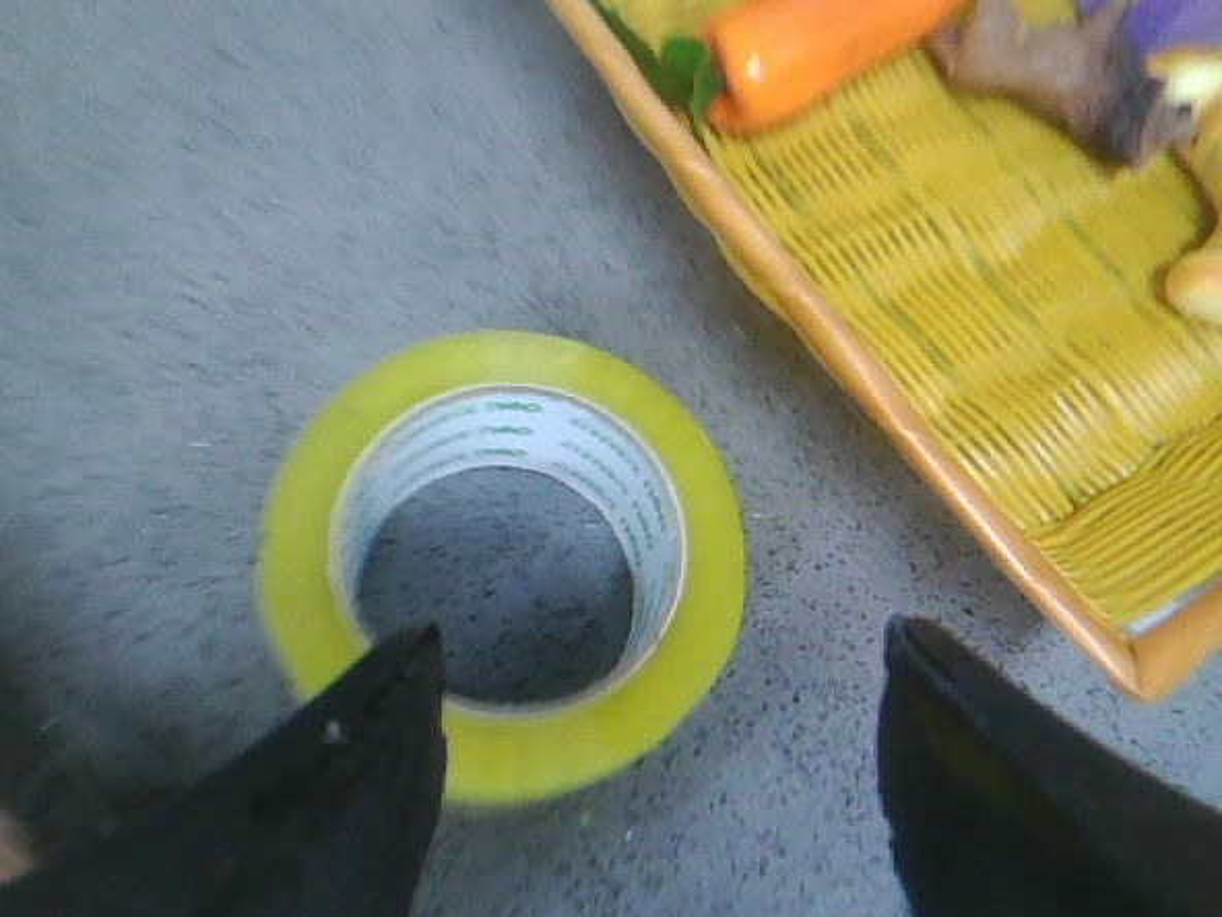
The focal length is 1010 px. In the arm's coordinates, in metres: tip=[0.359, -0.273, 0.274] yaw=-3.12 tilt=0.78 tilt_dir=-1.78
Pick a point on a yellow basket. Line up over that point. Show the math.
Yellow basket: at (965, 269)
Where the gripper would land: (531, 802)
Offset right in the image ≈ 0.137 m
Offset up in the image ≈ 0.176 m
Image right, in the arm's axes = (cos(yaw), sin(yaw)) = (cos(-3.12), sin(-3.12)) = (-1.000, -0.022)
Image up, in the arm's axes = (-sin(yaw), cos(yaw)) = (0.022, -1.000)
Move = offset right × image right + offset up × image up = 0.137 × (-1.000, -0.022) + 0.176 × (0.022, -1.000) = (-0.133, -0.179) m
Target = tip + move = (0.359, -0.273) + (-0.133, -0.179) = (0.226, -0.452) m
Length of the move = √((-0.133)² + (-0.179)²) = 0.223 m
Lined up to begin with (within 0.02 m)? 0.223 ≥ 0.02, so no
